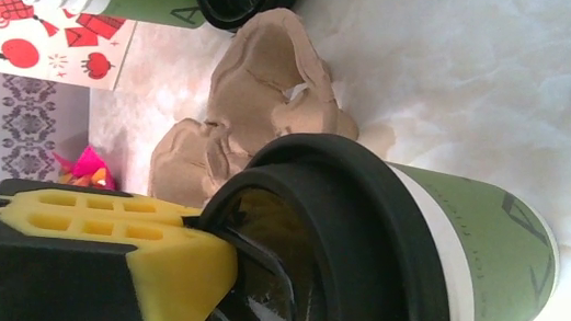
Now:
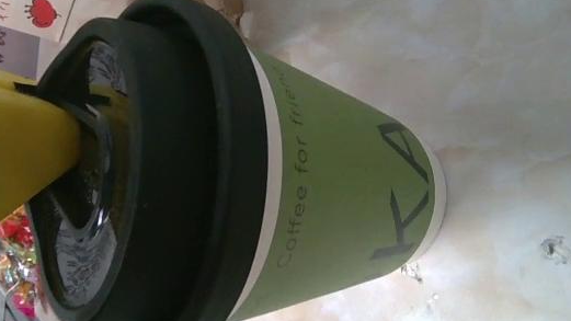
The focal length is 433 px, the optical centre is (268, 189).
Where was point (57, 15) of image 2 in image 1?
[111, 66]
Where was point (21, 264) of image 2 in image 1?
hidden
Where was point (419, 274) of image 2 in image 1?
out of view
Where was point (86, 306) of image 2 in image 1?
on the gripper
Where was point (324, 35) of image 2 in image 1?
[434, 114]
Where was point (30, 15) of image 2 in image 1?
[86, 69]
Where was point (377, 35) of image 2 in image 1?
[499, 120]
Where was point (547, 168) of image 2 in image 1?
out of view
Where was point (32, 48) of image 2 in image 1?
[80, 93]
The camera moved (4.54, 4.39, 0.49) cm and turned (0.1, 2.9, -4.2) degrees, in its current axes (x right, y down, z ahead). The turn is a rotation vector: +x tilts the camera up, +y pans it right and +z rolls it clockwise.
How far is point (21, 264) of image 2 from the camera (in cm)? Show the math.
Match in image 1: hidden, so can't triangulate
Depth by eye ≈ 50.4 cm
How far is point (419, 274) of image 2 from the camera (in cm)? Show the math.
Match in image 1: out of view, so can't triangulate
Depth by eye ≈ 16.5 cm
